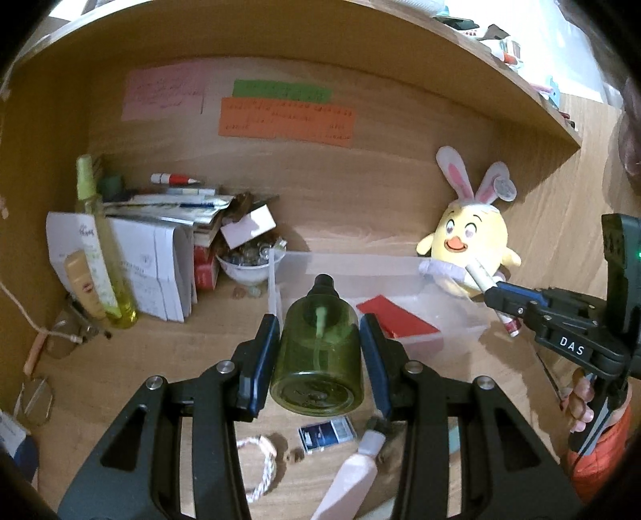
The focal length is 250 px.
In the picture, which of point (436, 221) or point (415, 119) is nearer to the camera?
point (415, 119)

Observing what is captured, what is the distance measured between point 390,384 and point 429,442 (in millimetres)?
27

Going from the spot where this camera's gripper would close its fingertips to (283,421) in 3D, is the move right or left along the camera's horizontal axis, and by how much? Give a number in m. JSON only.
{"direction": "left", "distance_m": 0.035}

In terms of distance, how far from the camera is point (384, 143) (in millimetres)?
373

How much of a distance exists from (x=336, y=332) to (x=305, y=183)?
1.059 ft

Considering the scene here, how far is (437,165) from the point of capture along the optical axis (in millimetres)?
408

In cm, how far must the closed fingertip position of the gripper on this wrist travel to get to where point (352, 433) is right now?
14.4

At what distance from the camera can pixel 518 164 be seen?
13.15 inches

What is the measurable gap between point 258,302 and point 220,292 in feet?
0.20

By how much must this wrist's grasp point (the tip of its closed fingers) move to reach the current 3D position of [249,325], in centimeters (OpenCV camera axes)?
(-9.1, 5.1, 16.9)

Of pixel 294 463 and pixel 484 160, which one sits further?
pixel 484 160

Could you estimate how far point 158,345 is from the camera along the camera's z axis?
237mm

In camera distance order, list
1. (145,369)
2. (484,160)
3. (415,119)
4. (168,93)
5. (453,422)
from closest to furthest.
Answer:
(453,422), (145,369), (168,93), (415,119), (484,160)

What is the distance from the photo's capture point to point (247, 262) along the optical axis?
324 millimetres

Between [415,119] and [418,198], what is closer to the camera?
[415,119]

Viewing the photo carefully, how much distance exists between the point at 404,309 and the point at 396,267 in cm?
6.7

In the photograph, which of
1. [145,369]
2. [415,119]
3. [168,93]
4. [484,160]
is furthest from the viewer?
[484,160]

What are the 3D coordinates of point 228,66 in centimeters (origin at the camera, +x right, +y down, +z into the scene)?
(-13.5, -28.2, 26.0)

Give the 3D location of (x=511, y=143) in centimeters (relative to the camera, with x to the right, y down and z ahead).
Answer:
(38.6, -23.2, 34.2)

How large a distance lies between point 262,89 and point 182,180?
182 millimetres

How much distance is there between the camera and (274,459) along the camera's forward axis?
15.7 cm

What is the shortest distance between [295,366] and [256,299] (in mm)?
271

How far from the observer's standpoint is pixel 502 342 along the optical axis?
313mm

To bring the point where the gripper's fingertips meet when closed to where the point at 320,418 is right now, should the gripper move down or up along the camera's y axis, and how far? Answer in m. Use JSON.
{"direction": "down", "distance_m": 0.123}

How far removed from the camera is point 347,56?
249 millimetres

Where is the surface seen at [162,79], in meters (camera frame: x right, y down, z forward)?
(-0.239, -0.272, 0.239)

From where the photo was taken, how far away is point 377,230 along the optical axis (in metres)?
0.46
